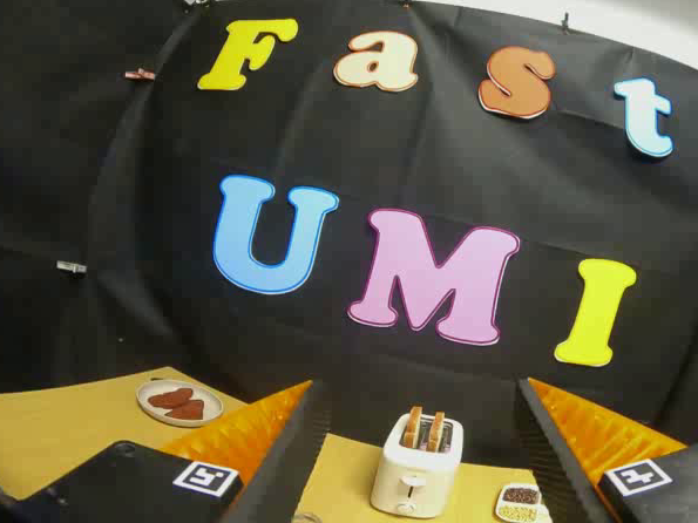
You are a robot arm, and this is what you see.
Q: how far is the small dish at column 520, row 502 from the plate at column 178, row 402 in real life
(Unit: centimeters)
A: 79.3 centimetres.
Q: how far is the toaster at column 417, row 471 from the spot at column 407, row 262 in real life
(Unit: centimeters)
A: 53.6 centimetres.
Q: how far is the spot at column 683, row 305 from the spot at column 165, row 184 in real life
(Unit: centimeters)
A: 155.8 centimetres.
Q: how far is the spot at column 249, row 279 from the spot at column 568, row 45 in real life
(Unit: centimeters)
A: 120.9 centimetres.
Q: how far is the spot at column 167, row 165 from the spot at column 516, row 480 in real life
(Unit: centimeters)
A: 138.4 centimetres.
